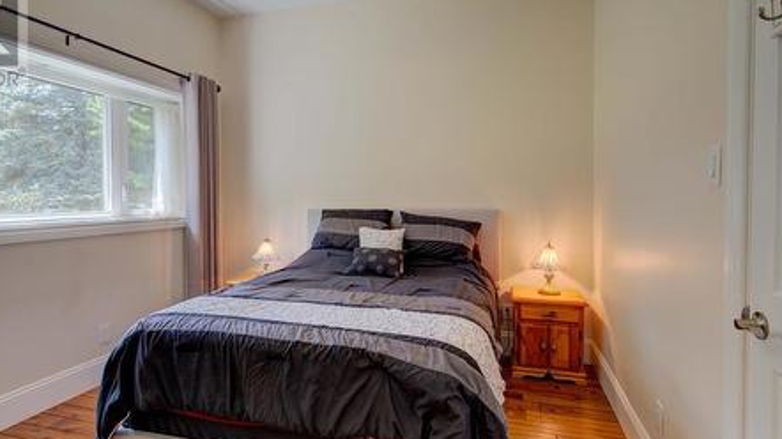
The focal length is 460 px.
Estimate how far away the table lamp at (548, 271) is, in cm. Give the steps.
Edge pixels: (547, 242), (549, 295)
True size ≈ 35.4 cm
Size in the image = sqrt((549 - 547)^2 + (295 - 242)^2) = 53 px
Distance = focal length * true size / size in the image = 460 * 35.4 / 53 = 307.2 cm
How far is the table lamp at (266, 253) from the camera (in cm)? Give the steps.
Edge pixels: (273, 243), (257, 267)
True size ≈ 22.9 cm
Size in the image = sqrt((273 - 257)^2 + (267 - 243)^2) = 29 px
Distance = focal length * true size / size in the image = 460 * 22.9 / 29 = 363.2 cm
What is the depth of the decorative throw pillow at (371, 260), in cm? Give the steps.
Edge pixels: (348, 264), (404, 268)
True size ≈ 34.0 cm
Size in the image = sqrt((404 - 348)^2 + (268 - 264)^2) = 56 px
Distance = focal length * true size / size in the image = 460 * 34.0 / 56 = 279.3 cm
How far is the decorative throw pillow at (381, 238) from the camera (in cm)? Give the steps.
Edge pixels: (358, 238), (403, 239)
True size ≈ 30.0 cm
Size in the image = sqrt((403 - 358)^2 + (239 - 238)^2) = 45 px
Distance = focal length * true size / size in the image = 460 * 30.0 / 45 = 306.7 cm
